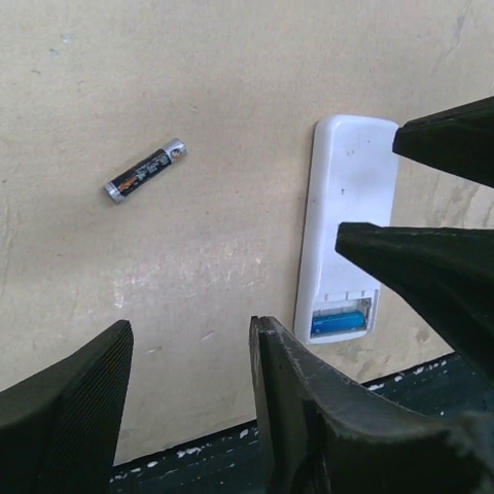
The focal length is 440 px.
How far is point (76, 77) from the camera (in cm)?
19.2
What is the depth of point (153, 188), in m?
0.22
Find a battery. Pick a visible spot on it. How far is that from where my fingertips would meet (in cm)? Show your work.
Where the fingertips would meet: at (196, 323), depth ≈ 14.8 cm
Battery: at (170, 154), depth ≈ 20.7 cm
Forward = object depth − fingertip depth = 20.7 − 14.8 = 5.9 cm
Right of the fingertips ≈ -1.6 cm
Down from the fingertips ≈ -6.9 cm
Total distance = √(forward² + right² + down²) = √(5.9² + (-1.6)² + (-6.9)²) = 9.2 cm
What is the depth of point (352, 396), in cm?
8.2
